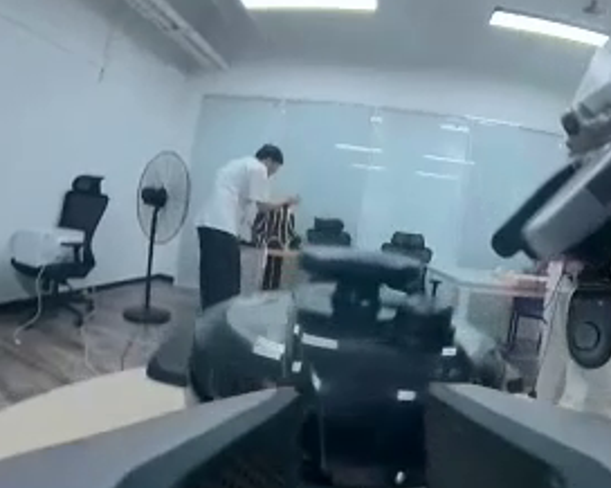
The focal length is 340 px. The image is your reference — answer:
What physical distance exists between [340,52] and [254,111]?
1.27 metres

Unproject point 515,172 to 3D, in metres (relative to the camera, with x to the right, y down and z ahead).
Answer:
(2.390, -0.830, 3.349)

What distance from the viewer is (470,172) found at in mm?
3489

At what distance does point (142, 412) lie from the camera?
1.594ft

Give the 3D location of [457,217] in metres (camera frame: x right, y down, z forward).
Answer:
(1.709, -0.304, 3.561)

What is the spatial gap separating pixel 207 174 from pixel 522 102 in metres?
3.94

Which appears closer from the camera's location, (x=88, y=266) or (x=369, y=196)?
(x=88, y=266)

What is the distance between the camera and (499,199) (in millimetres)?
3421

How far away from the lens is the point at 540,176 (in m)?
3.27

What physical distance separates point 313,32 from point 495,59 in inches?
89.43

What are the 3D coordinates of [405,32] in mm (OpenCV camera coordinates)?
(1133, -2569, 3531)

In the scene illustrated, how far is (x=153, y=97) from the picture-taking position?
3665 millimetres

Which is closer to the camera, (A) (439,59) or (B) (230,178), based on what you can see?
(B) (230,178)

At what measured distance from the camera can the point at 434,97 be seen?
3.53m

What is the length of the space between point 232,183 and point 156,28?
2.48m

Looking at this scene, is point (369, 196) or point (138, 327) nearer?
point (138, 327)

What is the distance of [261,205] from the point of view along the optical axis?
2731 mm

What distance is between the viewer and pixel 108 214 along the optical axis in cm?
338.5

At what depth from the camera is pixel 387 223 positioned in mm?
3749

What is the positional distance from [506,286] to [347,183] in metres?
2.21

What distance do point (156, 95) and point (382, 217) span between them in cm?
299.5
